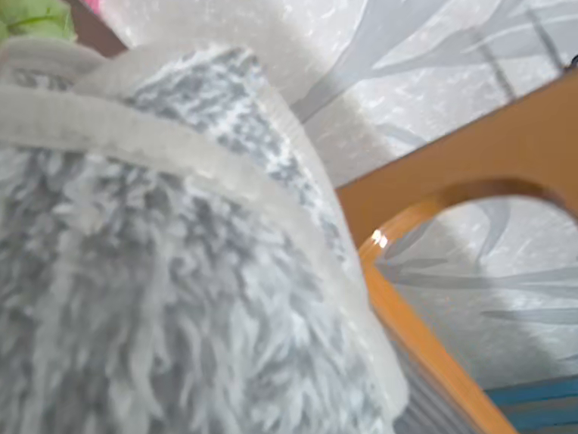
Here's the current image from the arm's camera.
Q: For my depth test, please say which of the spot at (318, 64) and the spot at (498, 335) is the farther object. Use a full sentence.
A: For the spot at (318, 64) versus the spot at (498, 335), the deeper object is the spot at (498, 335).
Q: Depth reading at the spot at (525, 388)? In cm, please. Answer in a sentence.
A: The distance from the camera to the spot at (525, 388) comes out to 76.4 centimeters.
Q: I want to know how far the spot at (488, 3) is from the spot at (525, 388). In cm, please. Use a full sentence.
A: The Euclidean distance from the spot at (488, 3) to the spot at (525, 388) measures 49.5 centimeters.
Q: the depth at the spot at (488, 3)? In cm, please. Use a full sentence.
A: The camera sees the spot at (488, 3) at a depth of 46.5 centimeters.
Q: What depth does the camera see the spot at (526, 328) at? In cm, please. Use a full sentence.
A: In this image, the depth of the spot at (526, 328) is roughly 70.5 centimeters.
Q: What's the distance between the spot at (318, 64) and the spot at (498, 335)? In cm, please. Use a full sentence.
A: Going straight from the spot at (318, 64) to the spot at (498, 335) covers 41.0 centimeters.
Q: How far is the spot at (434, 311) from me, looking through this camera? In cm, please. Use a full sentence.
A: The estimated depth of the spot at (434, 311) from the camera is 70.6 centimeters.
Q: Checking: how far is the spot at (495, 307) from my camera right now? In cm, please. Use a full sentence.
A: In this image, the depth of the spot at (495, 307) is roughly 68.9 centimeters.
